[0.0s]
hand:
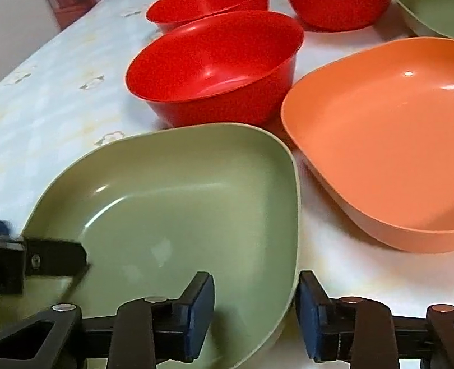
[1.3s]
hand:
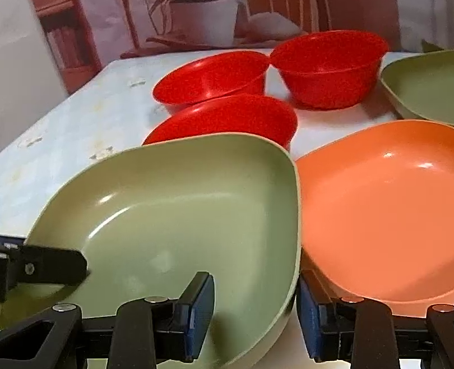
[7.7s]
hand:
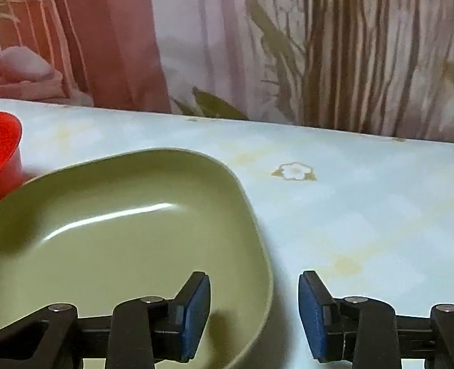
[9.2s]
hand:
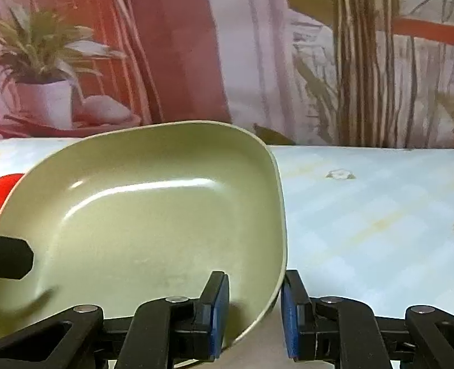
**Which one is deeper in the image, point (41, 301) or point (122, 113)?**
point (122, 113)

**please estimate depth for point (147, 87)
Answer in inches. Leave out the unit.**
22.4

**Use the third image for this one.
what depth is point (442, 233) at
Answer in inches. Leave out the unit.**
8.0

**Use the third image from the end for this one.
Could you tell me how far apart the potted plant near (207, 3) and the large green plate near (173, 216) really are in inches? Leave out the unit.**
22.4

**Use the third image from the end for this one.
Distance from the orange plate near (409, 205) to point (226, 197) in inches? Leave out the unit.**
4.9

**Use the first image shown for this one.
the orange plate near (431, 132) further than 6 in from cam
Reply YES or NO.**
YES

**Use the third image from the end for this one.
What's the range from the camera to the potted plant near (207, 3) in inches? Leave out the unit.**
26.6

